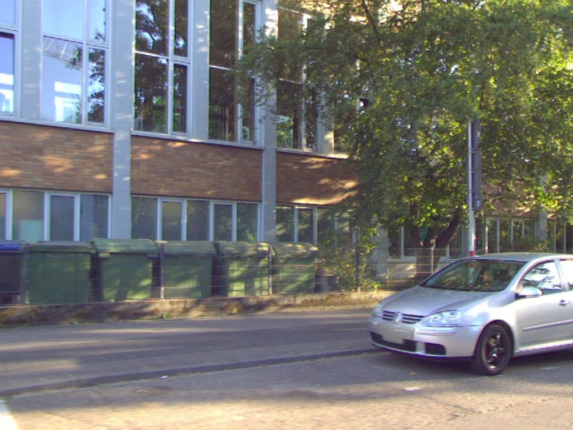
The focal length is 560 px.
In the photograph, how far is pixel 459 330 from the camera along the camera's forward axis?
677cm

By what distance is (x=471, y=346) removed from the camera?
6.89 metres

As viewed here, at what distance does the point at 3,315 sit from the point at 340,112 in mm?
8106

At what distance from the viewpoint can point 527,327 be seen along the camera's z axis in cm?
740

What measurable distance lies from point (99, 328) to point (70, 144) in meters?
6.47

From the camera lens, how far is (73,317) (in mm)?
9997

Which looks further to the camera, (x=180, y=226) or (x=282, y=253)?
(x=180, y=226)

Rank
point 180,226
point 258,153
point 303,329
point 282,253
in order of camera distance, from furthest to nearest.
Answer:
point 258,153
point 180,226
point 282,253
point 303,329

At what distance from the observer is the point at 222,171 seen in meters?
16.4

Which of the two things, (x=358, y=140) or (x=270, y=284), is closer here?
(x=270, y=284)

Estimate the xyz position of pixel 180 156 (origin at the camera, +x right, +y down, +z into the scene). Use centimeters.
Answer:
(-302, -158, 1572)

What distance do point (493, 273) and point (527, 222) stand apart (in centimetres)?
1768

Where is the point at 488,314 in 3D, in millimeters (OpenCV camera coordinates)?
(2437, 1156, 6904)

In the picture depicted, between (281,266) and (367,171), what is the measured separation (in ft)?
10.3

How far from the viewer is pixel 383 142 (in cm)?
1301

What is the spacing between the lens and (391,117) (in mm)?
12511

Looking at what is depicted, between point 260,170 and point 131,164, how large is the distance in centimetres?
405

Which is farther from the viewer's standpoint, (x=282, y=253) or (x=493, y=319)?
(x=282, y=253)

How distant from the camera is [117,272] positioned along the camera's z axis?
10765 millimetres

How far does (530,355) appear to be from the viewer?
26.7ft

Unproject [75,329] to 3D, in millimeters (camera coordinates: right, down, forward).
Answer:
(-3507, 1816, 9091)

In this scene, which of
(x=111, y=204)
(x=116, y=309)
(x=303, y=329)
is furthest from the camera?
(x=111, y=204)

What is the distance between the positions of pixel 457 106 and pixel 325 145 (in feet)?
27.8
